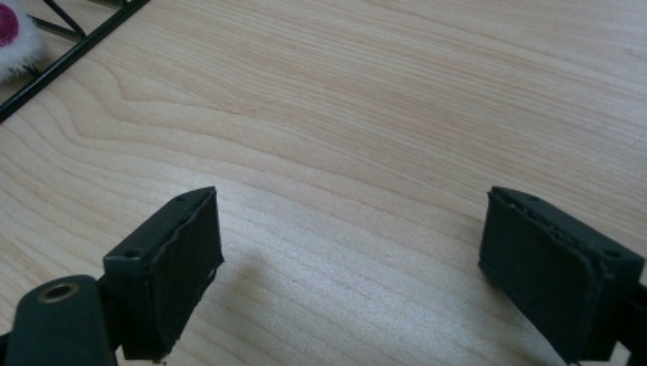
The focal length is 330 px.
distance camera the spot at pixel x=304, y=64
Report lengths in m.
0.151 metres
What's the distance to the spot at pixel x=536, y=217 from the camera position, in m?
0.069 metres
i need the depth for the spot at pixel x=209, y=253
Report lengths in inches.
3.3 inches
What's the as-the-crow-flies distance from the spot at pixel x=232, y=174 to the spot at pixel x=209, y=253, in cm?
4.7 centimetres
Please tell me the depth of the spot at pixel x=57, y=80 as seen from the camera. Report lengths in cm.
16.6 centimetres
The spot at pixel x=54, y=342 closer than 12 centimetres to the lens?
Yes
